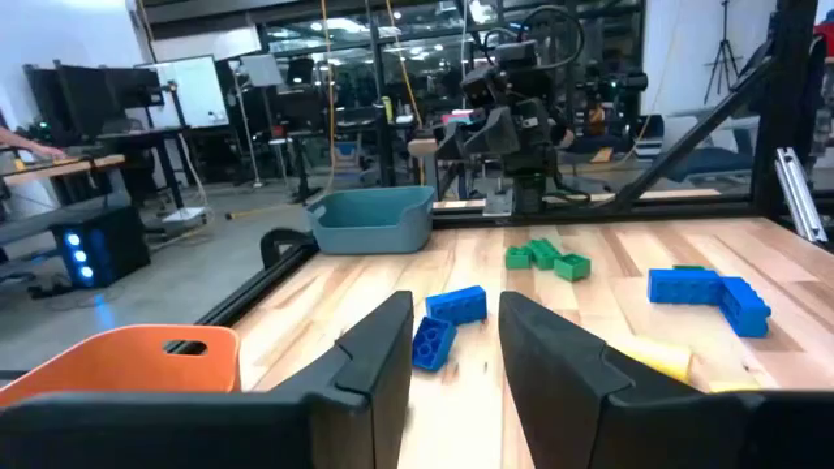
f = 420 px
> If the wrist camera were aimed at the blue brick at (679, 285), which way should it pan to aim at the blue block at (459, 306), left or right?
Left.
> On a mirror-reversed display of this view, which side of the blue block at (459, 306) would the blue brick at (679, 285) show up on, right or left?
Left.
